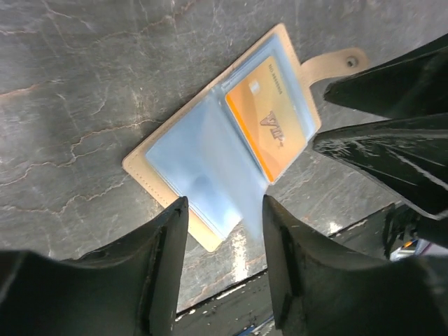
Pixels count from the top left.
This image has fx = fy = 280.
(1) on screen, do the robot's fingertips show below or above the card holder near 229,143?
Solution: below
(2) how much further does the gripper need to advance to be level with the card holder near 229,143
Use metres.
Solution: 0.066 metres
